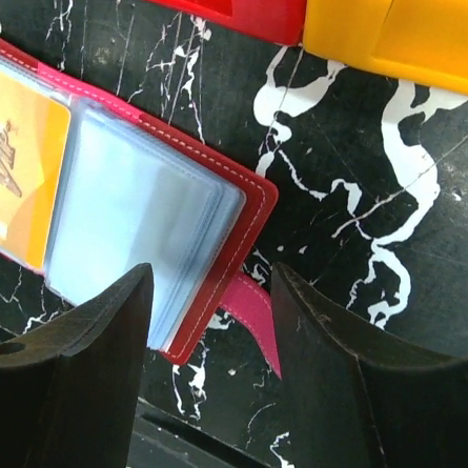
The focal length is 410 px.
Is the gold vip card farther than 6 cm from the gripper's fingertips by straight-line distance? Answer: yes
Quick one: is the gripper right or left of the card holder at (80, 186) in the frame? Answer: right
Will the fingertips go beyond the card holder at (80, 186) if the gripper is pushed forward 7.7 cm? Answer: yes
